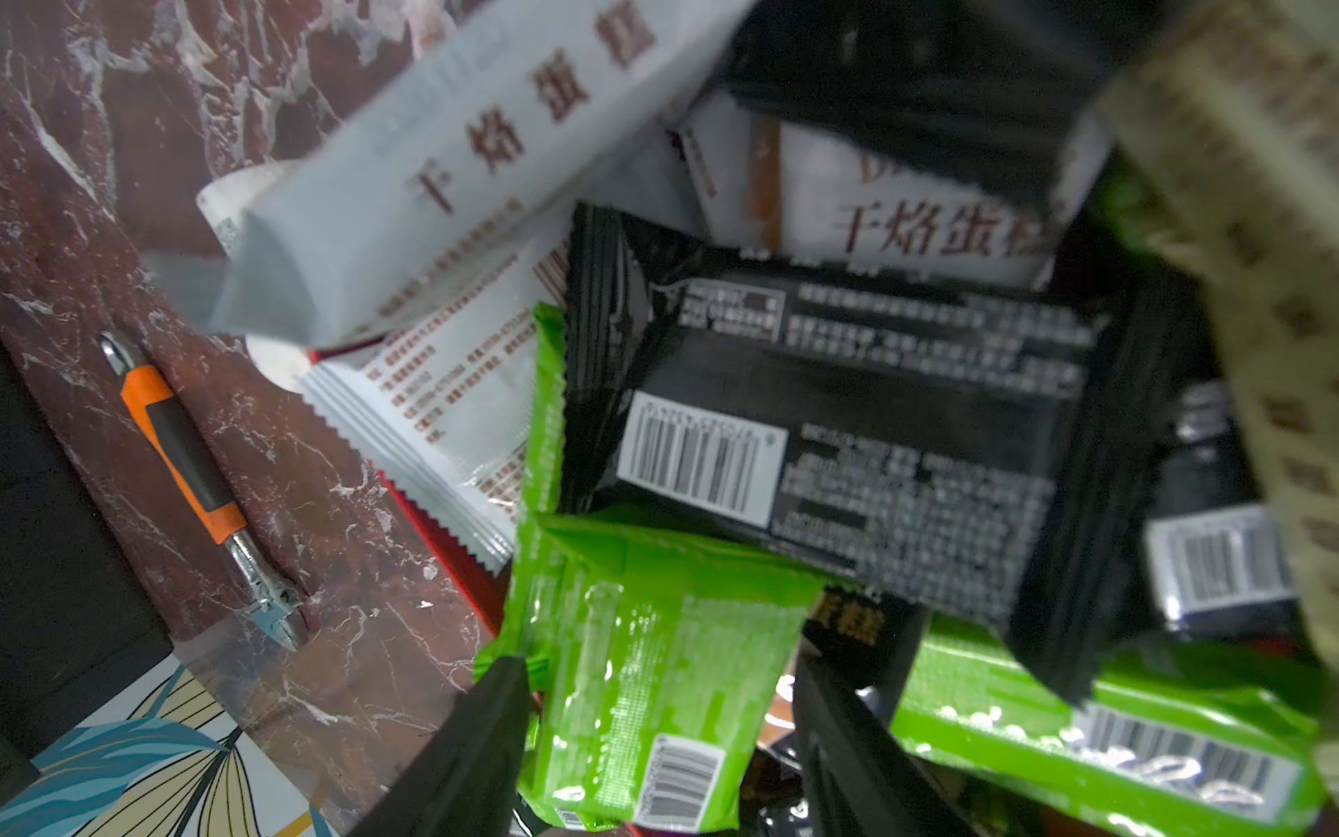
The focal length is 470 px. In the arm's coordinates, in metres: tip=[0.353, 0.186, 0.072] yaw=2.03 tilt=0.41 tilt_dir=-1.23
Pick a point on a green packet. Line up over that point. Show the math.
Green packet: pixel (637, 651)
Where the gripper would land: (660, 679)
Gap right in the picture ≈ -0.001 m
Gap up in the picture ≈ 0.014 m
Picture right, in the arm's axes = (cos(yaw), sin(yaw)) = (cos(2.03), sin(2.03)) = (-0.443, 0.896)
Picture up, in the arm's axes = (-sin(yaw), cos(yaw)) = (-0.896, -0.443)
Move = gap right · picture right + gap up · picture up = -0.001 · (-0.443, 0.896) + 0.014 · (-0.896, -0.443) = (-0.012, -0.007) m
Target = tip + move = (0.353, 0.186) + (-0.012, -0.007) = (0.341, 0.179) m
Length of the move = √((-0.012)² + (-0.007)²) = 0.014 m
Lined up already (within 0.02 m)? 0.014 < 0.02, so yes
